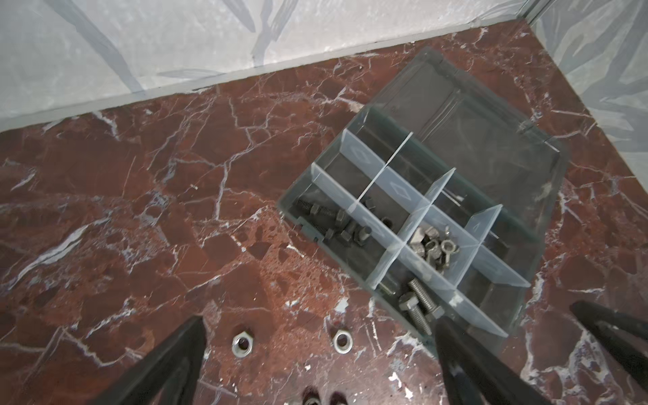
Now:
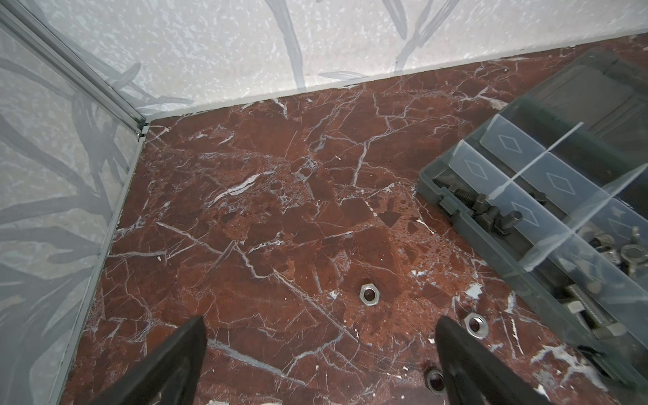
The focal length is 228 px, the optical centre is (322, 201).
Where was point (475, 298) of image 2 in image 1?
[343, 312]
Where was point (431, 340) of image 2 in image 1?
[308, 367]
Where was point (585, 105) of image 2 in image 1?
[421, 104]
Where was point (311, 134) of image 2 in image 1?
[155, 159]
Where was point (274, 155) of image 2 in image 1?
[106, 195]
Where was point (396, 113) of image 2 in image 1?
[257, 122]
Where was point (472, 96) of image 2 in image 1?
[332, 98]
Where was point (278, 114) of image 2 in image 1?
[105, 135]
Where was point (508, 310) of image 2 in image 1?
[369, 314]
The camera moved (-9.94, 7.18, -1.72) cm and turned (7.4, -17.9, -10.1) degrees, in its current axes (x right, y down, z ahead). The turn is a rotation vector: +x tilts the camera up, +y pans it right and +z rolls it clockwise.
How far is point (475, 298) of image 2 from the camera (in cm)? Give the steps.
Same point in image 1: (343, 312)
Lens distortion: small, but non-square pixels can throw off triangulation
Depth ~ 27.6 cm
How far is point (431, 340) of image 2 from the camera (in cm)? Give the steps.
Same point in image 1: (308, 367)
Lens distortion: small, but non-square pixels can throw off triangulation
Depth ~ 26.6 cm
